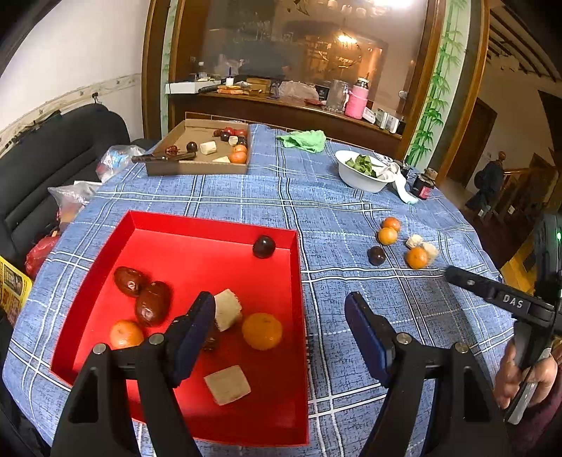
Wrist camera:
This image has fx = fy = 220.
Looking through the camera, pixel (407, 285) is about 10.6 in away.
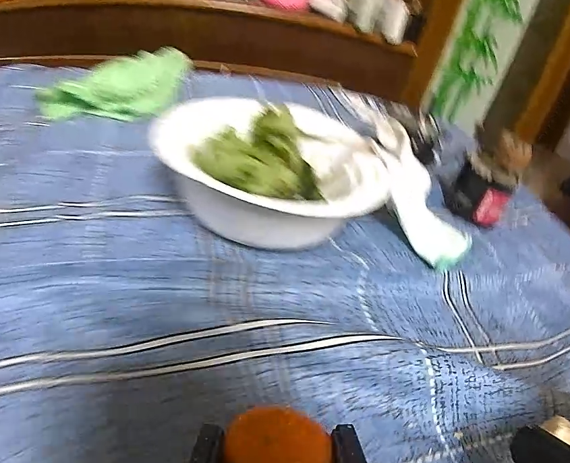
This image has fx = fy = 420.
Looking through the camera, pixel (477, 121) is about 34.2 in away.
